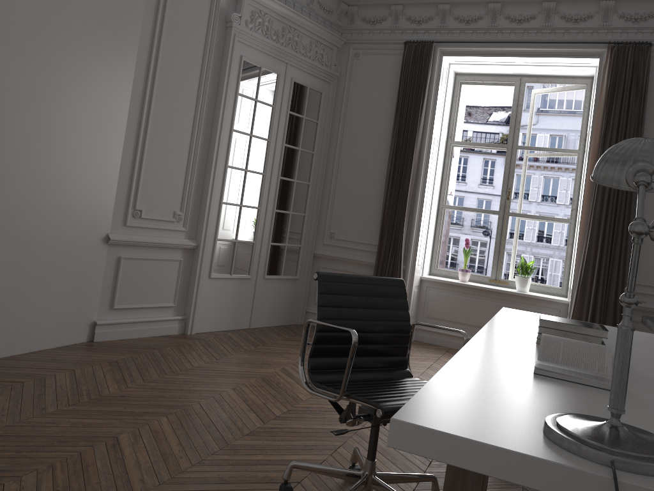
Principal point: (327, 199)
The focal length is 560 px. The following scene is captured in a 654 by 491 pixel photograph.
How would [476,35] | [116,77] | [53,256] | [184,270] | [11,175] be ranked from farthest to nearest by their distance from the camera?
[476,35]
[184,270]
[116,77]
[53,256]
[11,175]

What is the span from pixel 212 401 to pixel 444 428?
244 cm

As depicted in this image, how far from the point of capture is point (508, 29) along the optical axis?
5.62 metres

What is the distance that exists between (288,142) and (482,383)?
4374 mm

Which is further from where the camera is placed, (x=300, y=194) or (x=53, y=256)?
(x=300, y=194)

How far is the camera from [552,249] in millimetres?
8589

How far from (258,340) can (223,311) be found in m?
0.45

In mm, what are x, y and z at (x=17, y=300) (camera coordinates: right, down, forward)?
(-1989, 646, 3629)

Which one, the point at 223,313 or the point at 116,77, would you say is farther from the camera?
the point at 223,313

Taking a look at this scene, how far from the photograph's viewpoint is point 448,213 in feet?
30.0

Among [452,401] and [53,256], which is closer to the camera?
[452,401]

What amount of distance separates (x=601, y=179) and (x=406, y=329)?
4.35ft

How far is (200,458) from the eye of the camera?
2.55 m

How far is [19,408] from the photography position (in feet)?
9.26

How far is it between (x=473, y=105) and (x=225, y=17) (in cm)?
529

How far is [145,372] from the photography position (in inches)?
145

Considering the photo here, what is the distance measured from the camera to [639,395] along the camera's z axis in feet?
5.49

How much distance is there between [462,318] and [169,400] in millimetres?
3551

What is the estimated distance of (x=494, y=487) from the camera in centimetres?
266

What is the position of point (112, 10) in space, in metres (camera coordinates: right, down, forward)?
(-1.55, -1.37, 4.08)

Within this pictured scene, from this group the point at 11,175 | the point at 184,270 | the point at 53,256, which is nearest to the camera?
the point at 11,175

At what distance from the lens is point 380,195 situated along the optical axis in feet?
19.7

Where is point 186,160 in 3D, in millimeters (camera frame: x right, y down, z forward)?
(-1199, -330, 4807)
